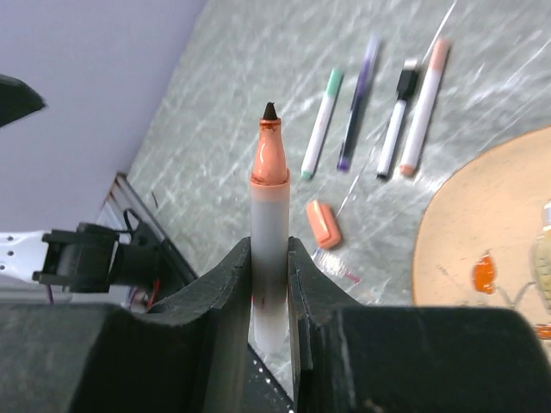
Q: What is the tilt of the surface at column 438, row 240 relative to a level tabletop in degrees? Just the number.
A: 31
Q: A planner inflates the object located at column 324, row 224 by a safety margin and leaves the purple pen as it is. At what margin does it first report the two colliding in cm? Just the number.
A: 4
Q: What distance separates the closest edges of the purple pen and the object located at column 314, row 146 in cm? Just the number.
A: 3
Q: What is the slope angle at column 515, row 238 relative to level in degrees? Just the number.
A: 3
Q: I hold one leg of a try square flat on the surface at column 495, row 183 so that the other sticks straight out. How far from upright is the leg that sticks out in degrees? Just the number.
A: 27
